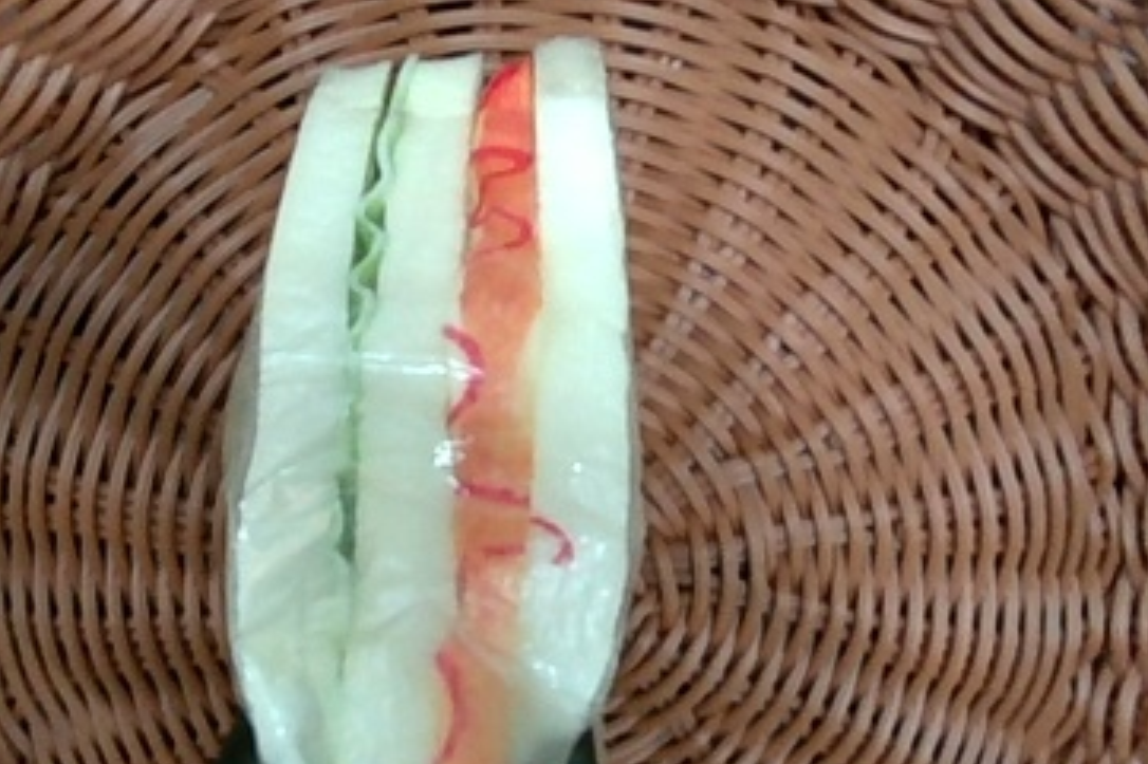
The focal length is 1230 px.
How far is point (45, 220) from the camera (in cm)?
22.3
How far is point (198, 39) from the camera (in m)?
0.22
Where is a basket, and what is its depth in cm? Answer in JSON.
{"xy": [1013, 226], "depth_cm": 22.1}
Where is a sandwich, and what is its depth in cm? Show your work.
Location: (442, 413)
Endpoints: (230, 576), (629, 574)
Size in the image = √((629 − 230)² + (576 − 574)²) = 399 px
Real size ≈ 4.6 cm
Depth = focal length × real size ÷ size in the image = 1230 × 4.6 ÷ 399 = 14.2 cm
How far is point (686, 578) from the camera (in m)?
0.23
